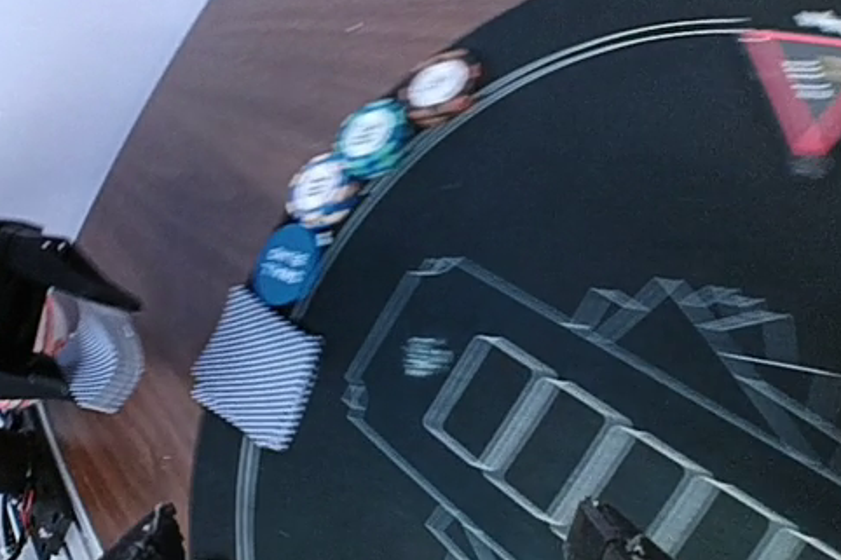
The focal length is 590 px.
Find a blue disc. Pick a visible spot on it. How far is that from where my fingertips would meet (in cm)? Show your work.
Where the fingertips would meet: at (379, 545), depth ~ 9.2 cm
Blue disc: at (288, 259), depth ~ 32.5 cm
Ahead = object depth - fingertip depth = 32.5 - 9.2 = 23.3 cm
Right of the fingertips ~ -4.7 cm
Down from the fingertips ~ -3.7 cm
Straight-line distance = sqrt(ahead**2 + right**2 + down**2) = sqrt(23.3**2 + (-4.7)**2 + (-3.7)**2) = 24.1 cm
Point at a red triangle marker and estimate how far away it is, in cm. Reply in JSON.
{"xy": [820, 82], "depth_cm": 16.8}
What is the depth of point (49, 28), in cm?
54.2
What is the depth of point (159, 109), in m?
0.54
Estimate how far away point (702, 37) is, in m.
0.22
